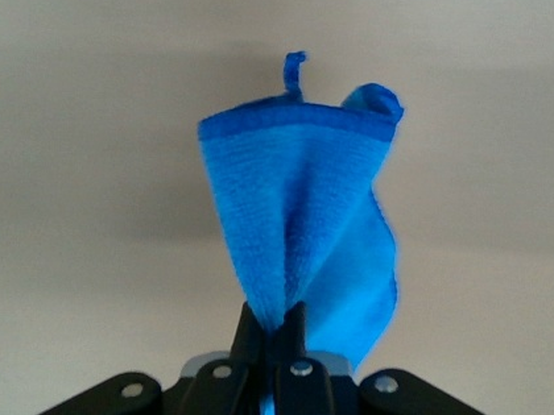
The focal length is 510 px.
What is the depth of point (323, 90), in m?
0.38
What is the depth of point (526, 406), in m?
0.46
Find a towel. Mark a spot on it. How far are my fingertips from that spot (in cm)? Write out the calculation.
Where the fingertips would meet: pixel (274, 328), depth: about 16.4 cm
Towel: pixel (294, 164), depth: about 17.2 cm
Forward = object depth - fingertip depth = 17.2 - 16.4 = 0.8 cm
Right of the fingertips: about 0.6 cm
Down from the fingertips: about -5.3 cm
Distance = sqrt(forward^2 + right^2 + down^2) = sqrt(0.8^2 + 0.6^2 + (-5.3)^2) = 5.4 cm
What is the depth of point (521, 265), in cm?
41.0
